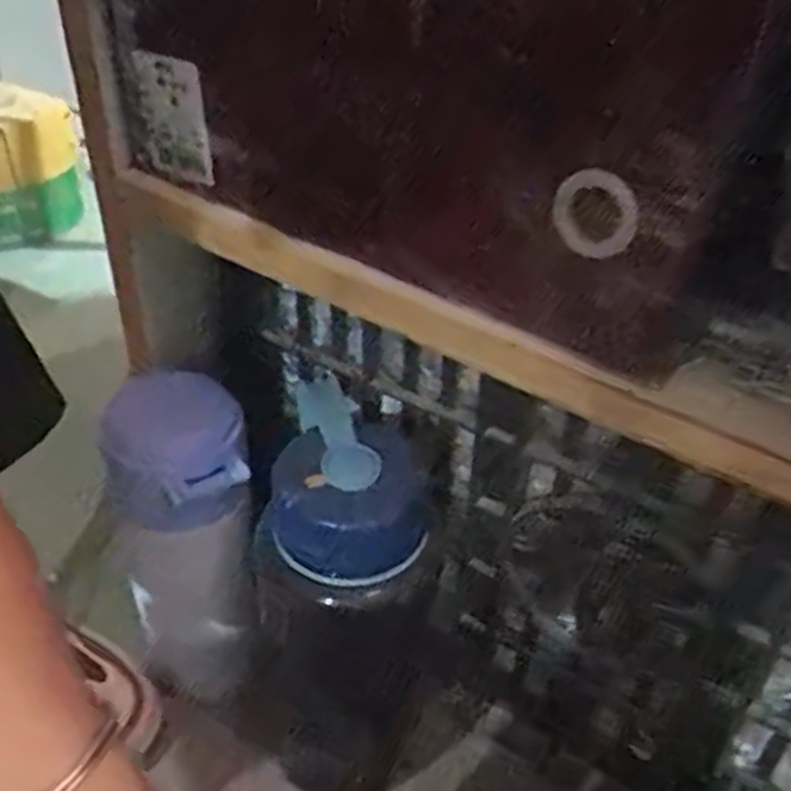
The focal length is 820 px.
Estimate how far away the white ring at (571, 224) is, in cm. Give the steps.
Opposite edges: (595, 167), (595, 259)
True span: about 2.8 cm
Span in pixels = 259 - 167 = 92 px
Distance from the camera = focal length * true span / span in pixels = 820 * 2.8 / 92 = 25.0 cm
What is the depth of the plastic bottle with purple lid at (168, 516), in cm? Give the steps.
Opposite edges: (166, 369), (200, 700)
True span: about 18.2 cm
Span in pixels = sqrt((200 - 166)^2 + (700 - 369)^2) = 333 px
Distance from the camera = focal length * true span / span in pixels = 820 * 18.2 / 333 = 44.8 cm
